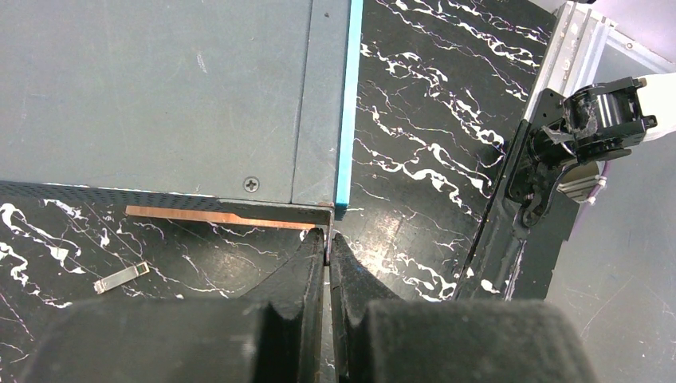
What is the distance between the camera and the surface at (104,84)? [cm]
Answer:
about 12.3 cm
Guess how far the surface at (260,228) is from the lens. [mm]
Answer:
about 429 mm
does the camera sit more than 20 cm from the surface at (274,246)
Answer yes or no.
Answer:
yes
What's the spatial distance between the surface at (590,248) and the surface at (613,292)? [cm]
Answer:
about 6.9 cm
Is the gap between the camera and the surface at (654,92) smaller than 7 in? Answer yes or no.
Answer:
no
